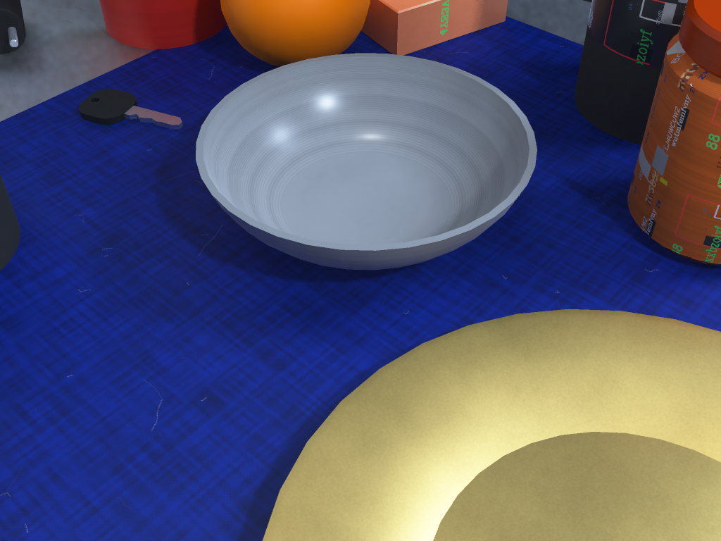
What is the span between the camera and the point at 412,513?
0.252 m

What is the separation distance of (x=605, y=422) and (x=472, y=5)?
0.894 feet

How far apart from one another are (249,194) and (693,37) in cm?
17.9

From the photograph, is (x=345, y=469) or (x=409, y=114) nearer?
(x=345, y=469)

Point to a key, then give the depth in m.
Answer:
[122,109], 0.418 m

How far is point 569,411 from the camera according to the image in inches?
11.00

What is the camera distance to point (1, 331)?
31.6cm

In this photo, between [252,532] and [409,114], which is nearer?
[252,532]

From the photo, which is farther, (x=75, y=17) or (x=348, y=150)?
(x=75, y=17)

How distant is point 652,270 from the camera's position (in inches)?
13.29

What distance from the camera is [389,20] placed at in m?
0.451

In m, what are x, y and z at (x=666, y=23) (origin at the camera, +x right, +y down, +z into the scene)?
(0.129, -0.104, 0.359)

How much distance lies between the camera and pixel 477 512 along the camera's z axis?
0.838 feet

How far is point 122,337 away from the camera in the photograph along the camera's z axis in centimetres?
31.3

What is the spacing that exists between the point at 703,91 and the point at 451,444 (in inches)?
5.88

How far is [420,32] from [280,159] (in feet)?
0.432

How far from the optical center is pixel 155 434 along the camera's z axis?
0.282m

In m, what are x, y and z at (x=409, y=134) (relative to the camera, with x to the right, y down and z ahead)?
(0.022, -0.062, 0.389)
